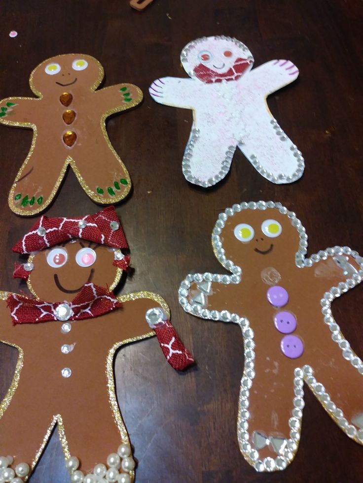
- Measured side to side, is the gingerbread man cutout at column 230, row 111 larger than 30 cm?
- No
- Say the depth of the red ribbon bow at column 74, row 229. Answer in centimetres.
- 41.3 cm
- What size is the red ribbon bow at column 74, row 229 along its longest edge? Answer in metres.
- 0.080 m
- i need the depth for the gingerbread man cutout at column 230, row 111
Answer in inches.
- 18.6 in
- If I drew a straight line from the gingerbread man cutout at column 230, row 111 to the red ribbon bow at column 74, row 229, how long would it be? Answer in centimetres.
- 16.6 cm
